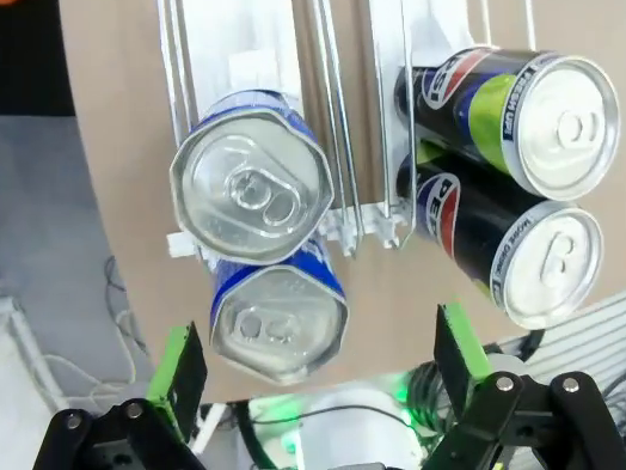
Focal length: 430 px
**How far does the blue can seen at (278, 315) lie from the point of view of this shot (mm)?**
150 mm

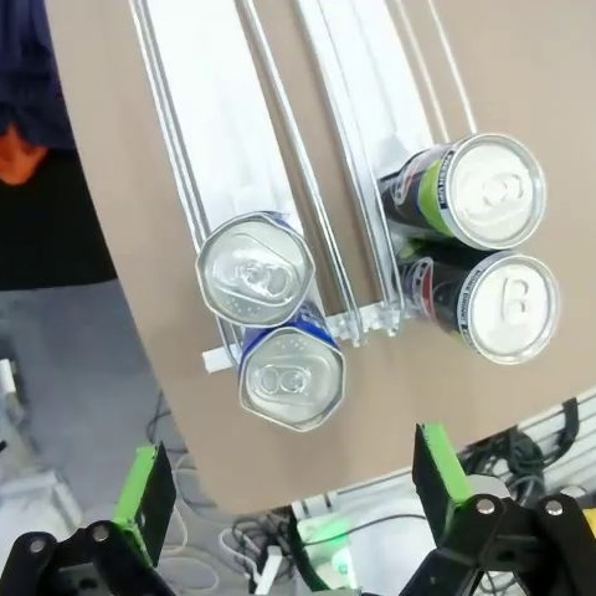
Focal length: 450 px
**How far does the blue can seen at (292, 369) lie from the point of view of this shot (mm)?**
205 mm

